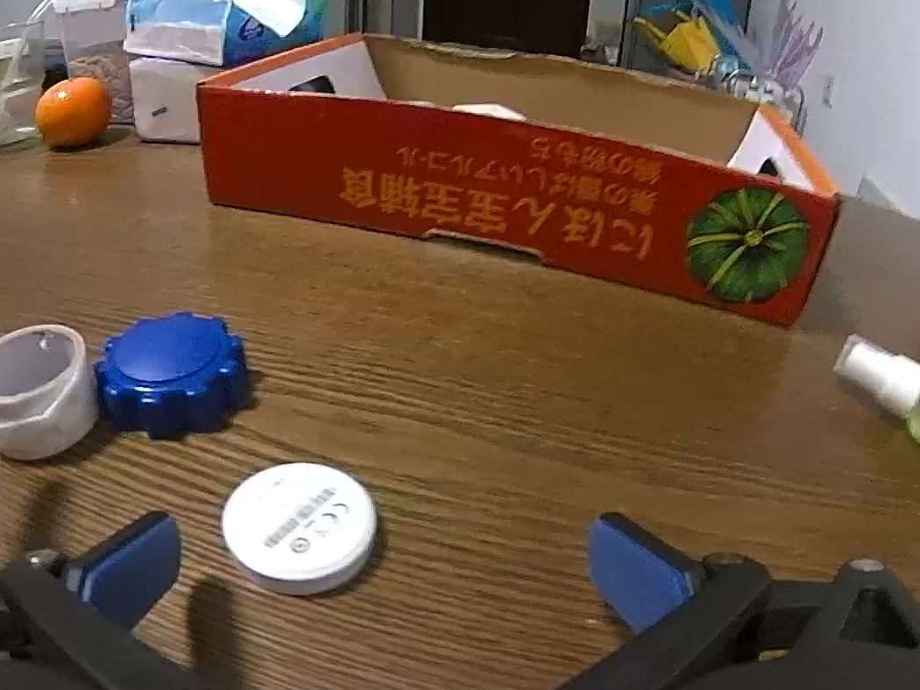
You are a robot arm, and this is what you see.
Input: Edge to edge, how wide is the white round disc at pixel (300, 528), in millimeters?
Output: Approx. 41 millimeters
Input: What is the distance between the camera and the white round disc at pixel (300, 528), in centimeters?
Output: Approx. 16.3 centimeters
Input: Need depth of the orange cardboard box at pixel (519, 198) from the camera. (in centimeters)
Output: Approx. 28.6 centimeters
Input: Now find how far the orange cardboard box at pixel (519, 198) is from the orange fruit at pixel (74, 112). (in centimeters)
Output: Approx. 35.6 centimeters
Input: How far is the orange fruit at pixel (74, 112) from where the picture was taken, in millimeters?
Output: Approx. 434 millimeters
